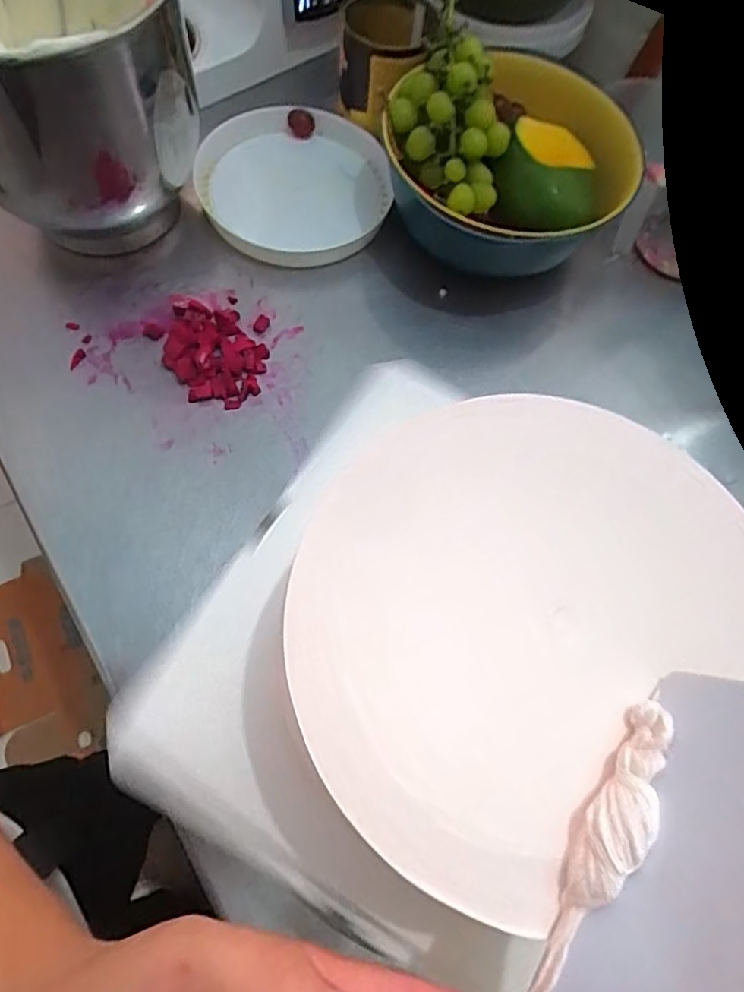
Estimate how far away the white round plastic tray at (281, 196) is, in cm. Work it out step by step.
Edges: (192, 184), (392, 184)
Actual size ≈ 21.5 cm
Size in the image = 392 − 192 = 200 px
Focal length ≈ 570 px
Depth = focal length × actual size / size in the image = 570 × 21.5 / 200 = 61.3 cm
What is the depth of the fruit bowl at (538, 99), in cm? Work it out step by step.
Edges: (387, 163), (644, 163)
Actual size ≈ 25.3 cm
Size in the image = 644 − 387 = 257 px
Depth = focal length × actual size / size in the image = 570 × 25.3 / 257 = 56.1 cm
